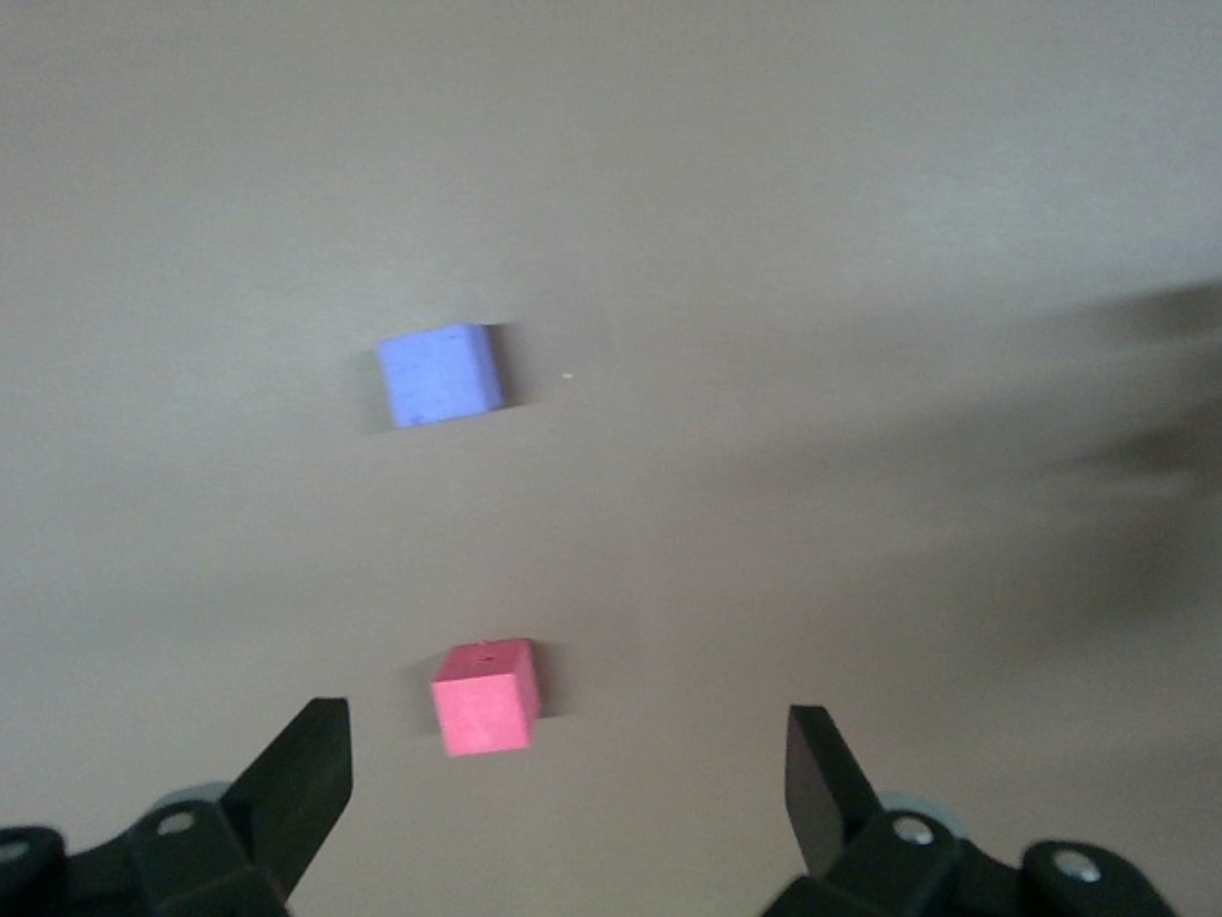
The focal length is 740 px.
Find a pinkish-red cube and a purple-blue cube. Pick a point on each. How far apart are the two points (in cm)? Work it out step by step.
Pinkish-red cube: at (485, 698), depth ≈ 52.8 cm
Purple-blue cube: at (440, 375), depth ≈ 48.3 cm
Difference in the image plane ≈ 22.6 cm
Depth difference = 52.8 - 48.3 = 4.5 cm
Total distance = sqrt(difference in the image plane^2 + depth difference^2) = sqrt(22.6^2 + 4.5^2) = 23.0 cm
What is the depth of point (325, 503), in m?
0.563
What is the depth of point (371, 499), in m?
0.562
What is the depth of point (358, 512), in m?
0.564
